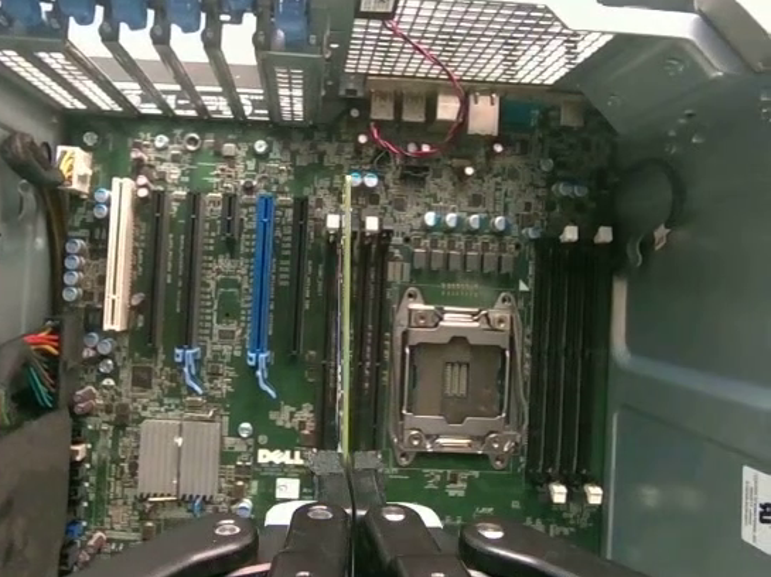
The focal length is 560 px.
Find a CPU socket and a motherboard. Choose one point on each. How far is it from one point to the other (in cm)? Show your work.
CPU socket: at (454, 382), depth ≈ 32.4 cm
Motherboard: at (292, 293), depth ≈ 32.3 cm
Offset in the image plane ≈ 10.8 cm
Depth offset = 32.4 − 32.3 = 0.1 cm
Straight-line distance = √(offset in the image plane² + depth offset²) = √(10.8² + 0.1²) = 10.8 cm
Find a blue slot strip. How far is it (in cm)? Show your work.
Location: (256, 354)
Edge pixels: (259, 195), (262, 389)
Size in pixels = √((262 − 259)² + (389 − 195)²) = 194 px
Actual size ≈ 10.9 cm
Depth = focal length × actual size / size in pixels = 560 × 10.9 / 194 = 31.5 cm
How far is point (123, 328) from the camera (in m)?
0.315
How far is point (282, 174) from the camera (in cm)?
32.8
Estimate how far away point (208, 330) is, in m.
0.324
